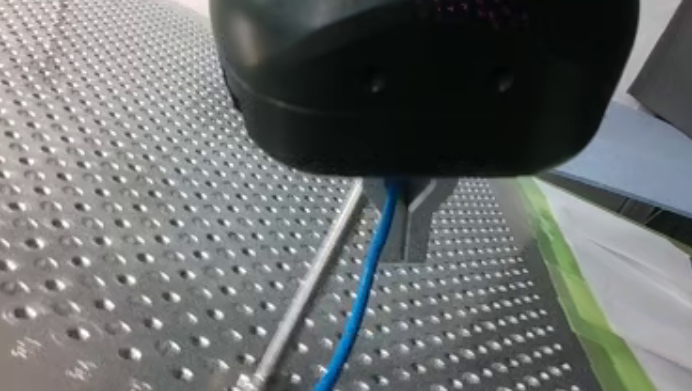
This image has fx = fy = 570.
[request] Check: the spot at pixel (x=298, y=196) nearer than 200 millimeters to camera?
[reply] No.
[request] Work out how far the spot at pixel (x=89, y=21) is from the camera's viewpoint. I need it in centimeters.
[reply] The spot at pixel (x=89, y=21) sits about 55.2 centimeters away.
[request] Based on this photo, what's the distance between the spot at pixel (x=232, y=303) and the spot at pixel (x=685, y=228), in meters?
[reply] Roughly 0.848 meters in a straight line.
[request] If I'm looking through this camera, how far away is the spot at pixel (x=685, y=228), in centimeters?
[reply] I'd estimate 87.9 centimeters.
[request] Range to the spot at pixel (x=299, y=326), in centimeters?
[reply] I'd estimate 20.9 centimeters.
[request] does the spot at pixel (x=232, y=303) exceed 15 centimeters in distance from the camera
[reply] Yes.
